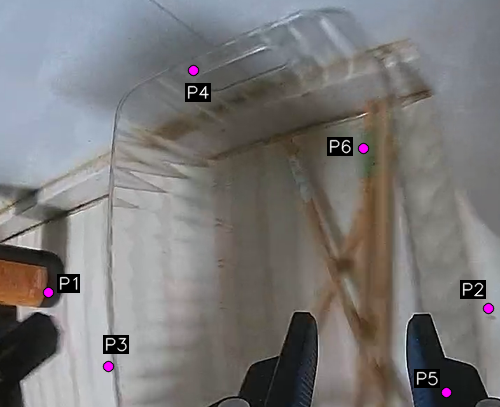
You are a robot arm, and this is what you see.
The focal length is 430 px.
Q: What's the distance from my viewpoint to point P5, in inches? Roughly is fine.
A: 3 inches
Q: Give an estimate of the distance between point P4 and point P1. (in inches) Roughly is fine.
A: 12 inches
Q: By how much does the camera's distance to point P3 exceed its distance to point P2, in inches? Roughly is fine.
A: 6 inches
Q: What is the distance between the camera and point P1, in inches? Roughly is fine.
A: 17 inches
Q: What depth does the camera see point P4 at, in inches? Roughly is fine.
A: 10 inches
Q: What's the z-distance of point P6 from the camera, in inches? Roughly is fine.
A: 11 inches
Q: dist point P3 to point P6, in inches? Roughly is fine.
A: 12 inches
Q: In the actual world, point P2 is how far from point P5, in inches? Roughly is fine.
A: 6 inches
